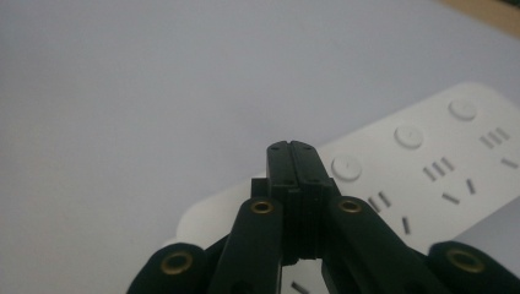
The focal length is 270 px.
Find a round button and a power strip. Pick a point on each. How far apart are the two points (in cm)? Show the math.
Round button: pixel (347, 167), depth ~ 12.8 cm
Power strip: pixel (429, 152), depth ~ 13.5 cm
Gap across the image ~ 4.5 cm
Depth gap = 13.5 - 12.8 = 0.7 cm
Total distance = sqrt(gap across the image**2 + depth gap**2) = sqrt(4.5**2 + 0.7**2) = 4.6 cm
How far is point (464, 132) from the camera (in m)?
0.144
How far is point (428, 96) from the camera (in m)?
0.197
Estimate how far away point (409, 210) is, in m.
0.118
